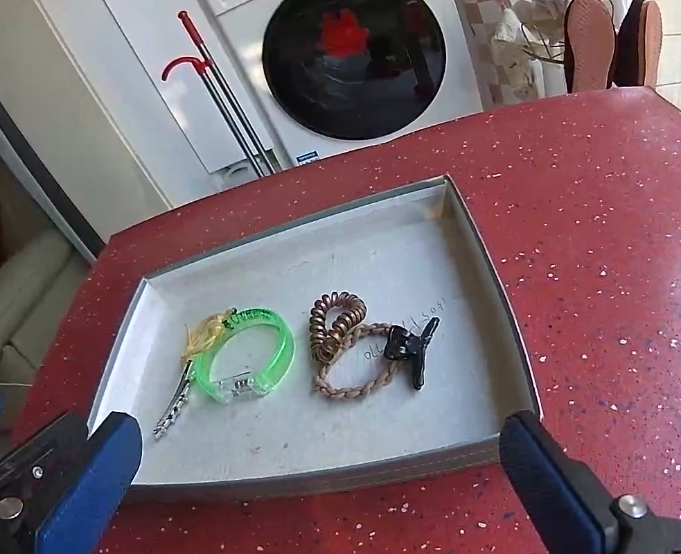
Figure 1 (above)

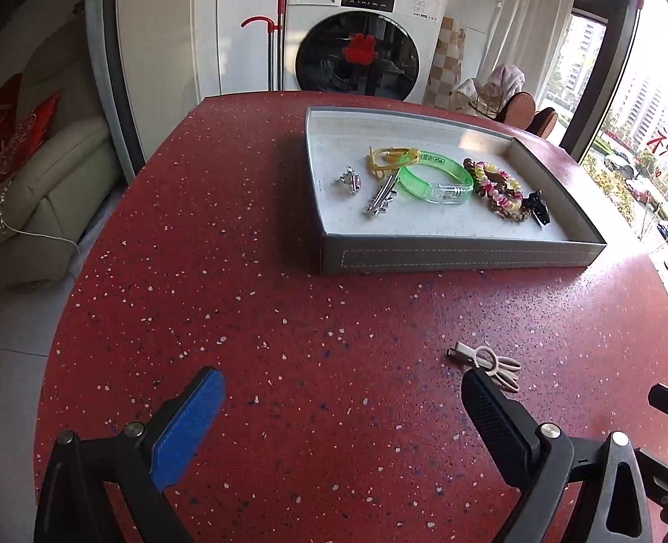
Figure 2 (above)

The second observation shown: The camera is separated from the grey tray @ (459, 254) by 176 millimeters.
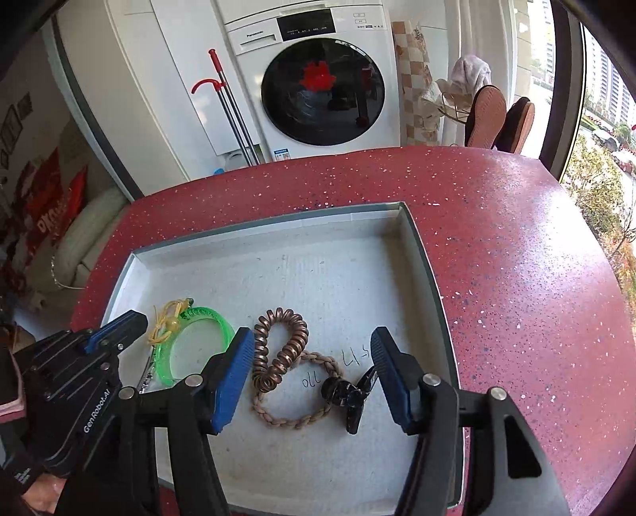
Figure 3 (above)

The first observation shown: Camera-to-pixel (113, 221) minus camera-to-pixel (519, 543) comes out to 883 millimeters.
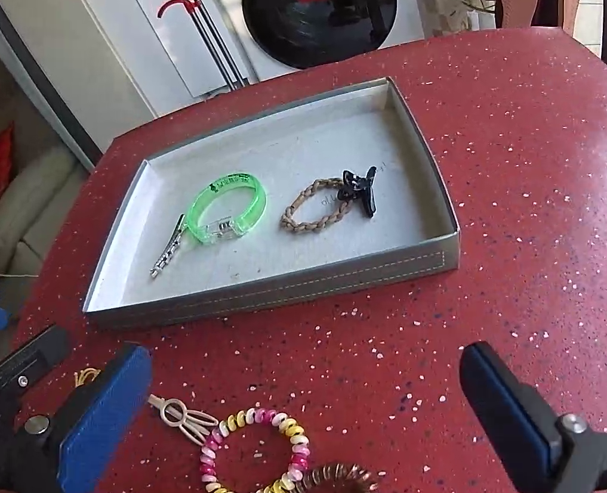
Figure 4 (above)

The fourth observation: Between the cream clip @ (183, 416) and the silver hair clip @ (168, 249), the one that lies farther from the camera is the silver hair clip.
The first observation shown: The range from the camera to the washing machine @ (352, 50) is 1018 millimeters.
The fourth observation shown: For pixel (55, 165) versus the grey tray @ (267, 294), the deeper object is pixel (55, 165).
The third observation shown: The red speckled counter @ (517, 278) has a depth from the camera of 154 millimeters.
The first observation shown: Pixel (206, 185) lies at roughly 1282 millimeters from the camera.
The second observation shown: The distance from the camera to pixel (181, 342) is 147 millimeters.
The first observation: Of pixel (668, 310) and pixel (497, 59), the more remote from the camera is pixel (497, 59).
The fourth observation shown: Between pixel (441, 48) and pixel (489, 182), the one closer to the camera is pixel (489, 182).
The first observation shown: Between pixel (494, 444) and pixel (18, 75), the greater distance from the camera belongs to pixel (18, 75).
